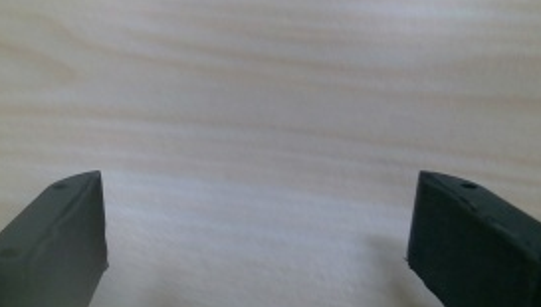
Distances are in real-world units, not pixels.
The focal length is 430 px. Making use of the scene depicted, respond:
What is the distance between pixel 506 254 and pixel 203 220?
0.264 ft

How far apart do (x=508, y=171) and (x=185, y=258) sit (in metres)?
0.100

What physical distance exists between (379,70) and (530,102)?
0.047 m

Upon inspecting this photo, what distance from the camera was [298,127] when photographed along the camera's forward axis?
144 millimetres

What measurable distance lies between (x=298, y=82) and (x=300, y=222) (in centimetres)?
5.0

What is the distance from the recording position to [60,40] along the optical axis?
16.2 centimetres

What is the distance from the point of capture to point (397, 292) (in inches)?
4.78

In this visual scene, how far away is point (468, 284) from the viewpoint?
0.271ft

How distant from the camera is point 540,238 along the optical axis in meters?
0.073

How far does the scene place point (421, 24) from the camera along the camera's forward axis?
161 millimetres

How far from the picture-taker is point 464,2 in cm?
16.5

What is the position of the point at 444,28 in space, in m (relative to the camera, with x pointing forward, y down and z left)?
(0.160, -0.044, -0.060)

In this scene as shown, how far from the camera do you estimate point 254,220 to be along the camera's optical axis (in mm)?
129

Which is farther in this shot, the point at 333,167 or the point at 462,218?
the point at 333,167

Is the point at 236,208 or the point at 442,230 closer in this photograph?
the point at 442,230

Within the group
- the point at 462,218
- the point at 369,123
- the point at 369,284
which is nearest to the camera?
the point at 462,218

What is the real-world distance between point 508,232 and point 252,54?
106 millimetres

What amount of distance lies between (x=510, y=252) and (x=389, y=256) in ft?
0.179

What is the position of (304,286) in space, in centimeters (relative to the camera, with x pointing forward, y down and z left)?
(12.2, 3.7, -0.9)

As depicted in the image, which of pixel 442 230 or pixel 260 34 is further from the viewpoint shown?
pixel 260 34

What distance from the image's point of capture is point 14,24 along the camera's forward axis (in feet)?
0.545

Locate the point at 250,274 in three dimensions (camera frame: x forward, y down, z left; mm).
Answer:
(123, 35, 6)

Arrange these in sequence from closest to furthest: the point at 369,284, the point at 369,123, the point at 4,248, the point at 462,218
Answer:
the point at 4,248 → the point at 462,218 → the point at 369,284 → the point at 369,123
